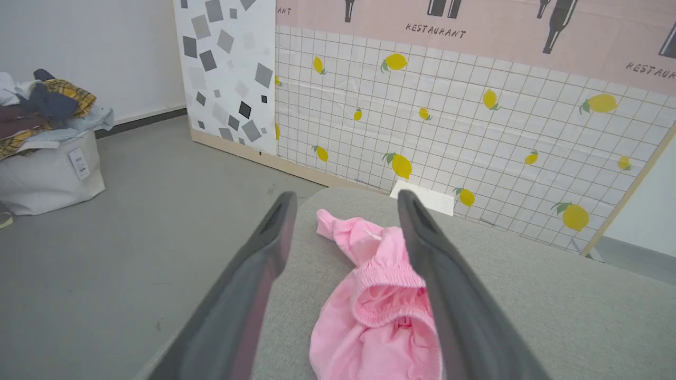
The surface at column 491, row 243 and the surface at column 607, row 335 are 16.8 cm apart.
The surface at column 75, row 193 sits 91.1 cm from the camera.
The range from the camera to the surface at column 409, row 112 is 89.0 cm.
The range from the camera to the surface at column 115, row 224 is 88.0 cm.
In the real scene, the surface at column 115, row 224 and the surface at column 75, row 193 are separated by 21.3 cm, point to point.
